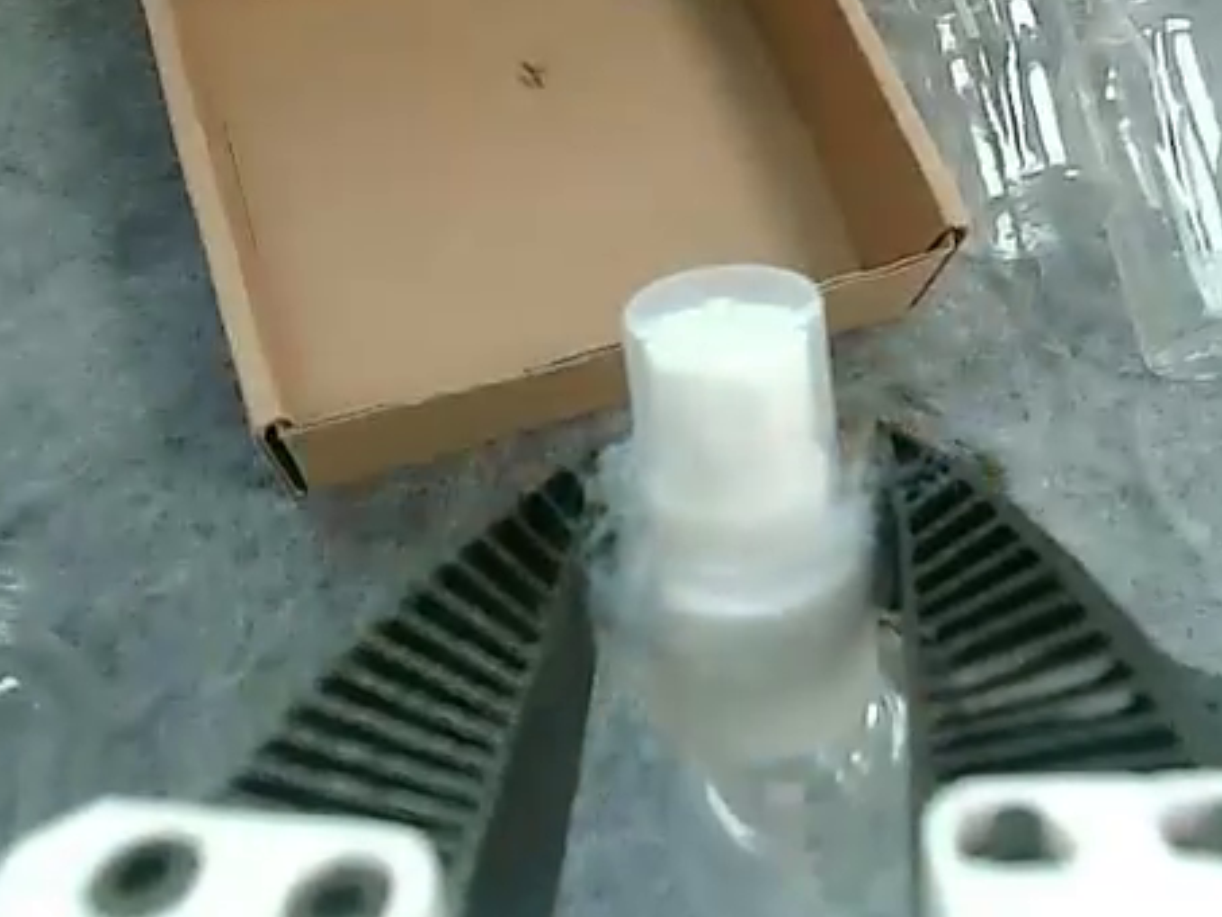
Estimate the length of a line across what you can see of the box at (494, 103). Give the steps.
Real size ≈ 15.5 cm
Edge pixels: (185, 174), (869, 19)
Size in pixels = √((869 - 185)² + (174 - 19)²) = 701 px
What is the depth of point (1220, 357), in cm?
30.6
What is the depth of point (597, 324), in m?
0.284
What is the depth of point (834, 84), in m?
0.296
